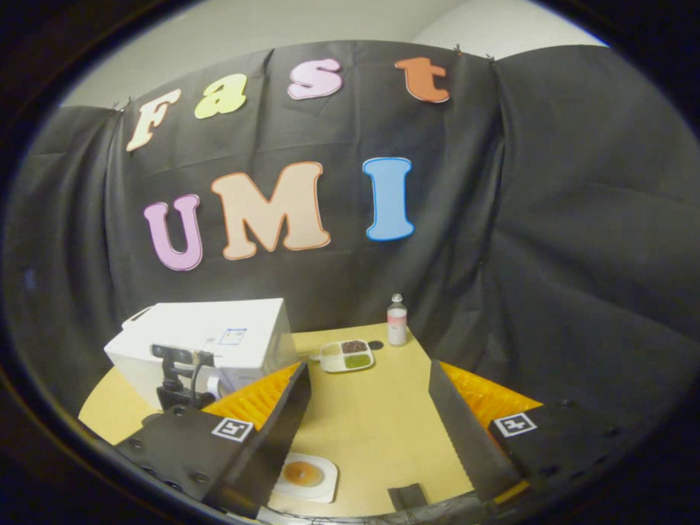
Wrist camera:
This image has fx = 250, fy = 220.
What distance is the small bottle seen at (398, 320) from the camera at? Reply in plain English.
Looking through the camera, the small bottle seen at (398, 320) is about 69.6 centimeters away.
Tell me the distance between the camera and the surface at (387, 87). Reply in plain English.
The camera is separated from the surface at (387, 87) by 61.9 centimeters.
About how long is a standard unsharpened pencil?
About 19 centimetres
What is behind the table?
A black curtain with colourful letters on it hangs behind the table.
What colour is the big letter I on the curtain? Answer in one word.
Blue
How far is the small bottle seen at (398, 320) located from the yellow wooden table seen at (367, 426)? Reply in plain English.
In the real scene, the small bottle seen at (398, 320) and the yellow wooden table seen at (367, 426) are separated by 36.9 centimeters, point to point.
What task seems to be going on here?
Handling items on a table with a gripper
